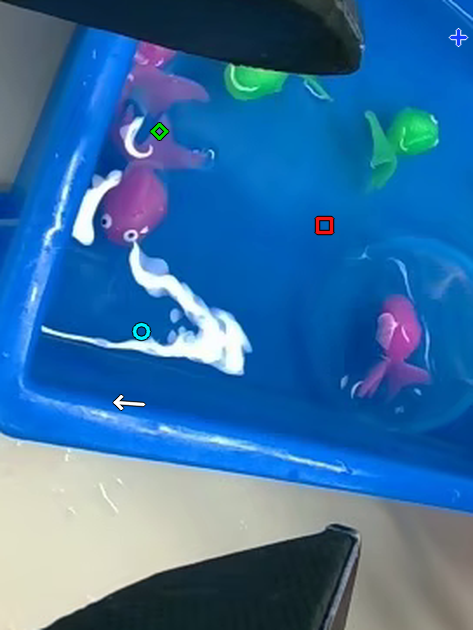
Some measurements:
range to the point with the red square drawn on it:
25 centimetres
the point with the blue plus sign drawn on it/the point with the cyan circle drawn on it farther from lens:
the point with the blue plus sign drawn on it
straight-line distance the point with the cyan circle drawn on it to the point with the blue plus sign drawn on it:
18 centimetres
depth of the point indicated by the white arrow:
16 centimetres
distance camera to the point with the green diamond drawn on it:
21 centimetres
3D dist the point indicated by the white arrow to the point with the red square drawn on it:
12 centimetres
